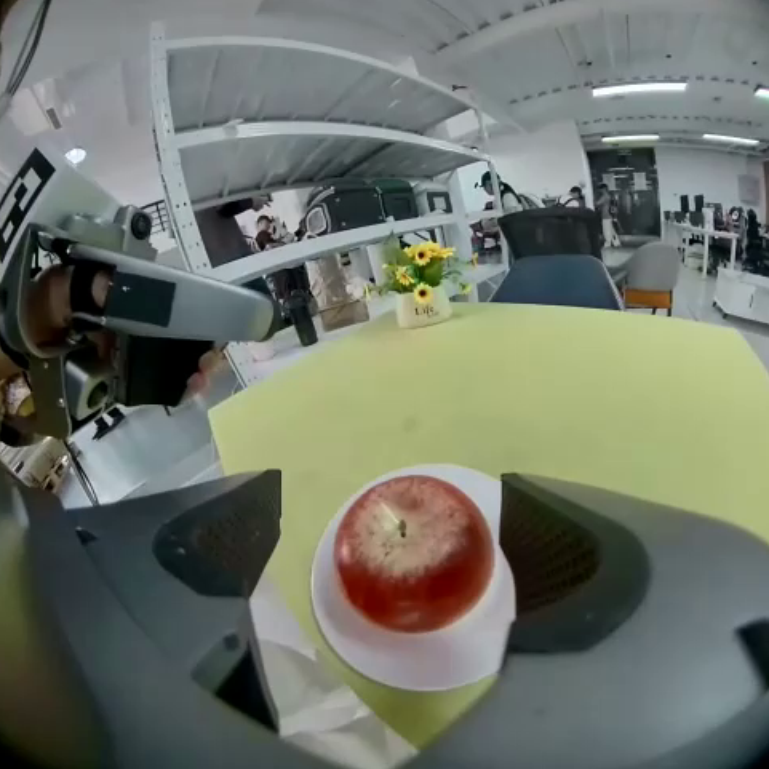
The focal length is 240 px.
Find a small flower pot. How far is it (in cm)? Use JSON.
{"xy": [413, 314], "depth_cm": 49.8}
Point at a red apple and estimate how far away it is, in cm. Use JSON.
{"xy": [413, 545], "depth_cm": 8.4}
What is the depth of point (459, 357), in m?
0.361
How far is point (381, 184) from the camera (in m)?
1.013
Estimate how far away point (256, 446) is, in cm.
28.8
